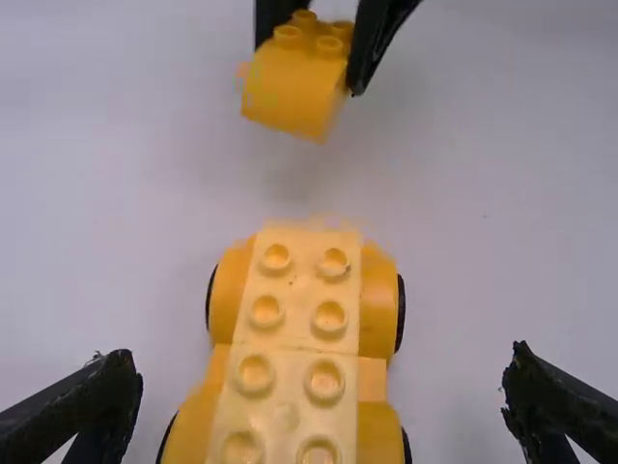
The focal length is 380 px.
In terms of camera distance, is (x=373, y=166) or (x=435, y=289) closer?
(x=435, y=289)

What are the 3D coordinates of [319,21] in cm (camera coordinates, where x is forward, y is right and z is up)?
(14.5, 0.1, 8.2)

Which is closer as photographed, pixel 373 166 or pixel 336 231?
pixel 336 231

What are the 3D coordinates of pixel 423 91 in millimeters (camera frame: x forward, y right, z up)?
(230, 65, 89)

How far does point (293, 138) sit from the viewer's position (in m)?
0.202

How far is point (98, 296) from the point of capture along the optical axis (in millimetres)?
144

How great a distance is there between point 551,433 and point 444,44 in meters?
0.261

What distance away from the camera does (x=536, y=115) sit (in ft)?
0.712

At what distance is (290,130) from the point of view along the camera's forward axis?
136mm

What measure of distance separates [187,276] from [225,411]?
7.6 cm

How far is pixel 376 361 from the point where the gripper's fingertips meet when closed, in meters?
0.022

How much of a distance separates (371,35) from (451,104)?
0.113 metres

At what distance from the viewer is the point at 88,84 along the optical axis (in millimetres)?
232

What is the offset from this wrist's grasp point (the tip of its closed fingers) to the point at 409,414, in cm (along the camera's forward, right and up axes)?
(2.5, 2.9, -2.3)

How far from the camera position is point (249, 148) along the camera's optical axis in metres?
0.197

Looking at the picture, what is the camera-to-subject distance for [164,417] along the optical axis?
118 millimetres

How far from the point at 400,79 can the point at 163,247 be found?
6.92 inches

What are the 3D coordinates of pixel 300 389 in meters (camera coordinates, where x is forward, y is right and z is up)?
(0.087, -0.004, -0.035)

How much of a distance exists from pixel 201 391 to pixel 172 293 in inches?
2.26

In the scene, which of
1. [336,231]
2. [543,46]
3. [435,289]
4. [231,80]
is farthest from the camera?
[543,46]

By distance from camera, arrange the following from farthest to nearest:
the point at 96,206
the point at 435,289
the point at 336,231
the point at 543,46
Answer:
the point at 543,46 → the point at 96,206 → the point at 435,289 → the point at 336,231

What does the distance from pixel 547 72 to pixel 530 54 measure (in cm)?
2.4

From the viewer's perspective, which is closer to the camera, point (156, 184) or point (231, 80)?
point (156, 184)

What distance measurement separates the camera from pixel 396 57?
255mm

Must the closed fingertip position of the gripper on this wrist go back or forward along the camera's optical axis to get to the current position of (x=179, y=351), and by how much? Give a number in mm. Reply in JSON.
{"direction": "forward", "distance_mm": 36}

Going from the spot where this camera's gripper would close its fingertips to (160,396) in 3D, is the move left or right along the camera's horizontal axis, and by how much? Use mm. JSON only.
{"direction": "left", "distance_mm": 52}

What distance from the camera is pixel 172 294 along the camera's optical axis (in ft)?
0.474
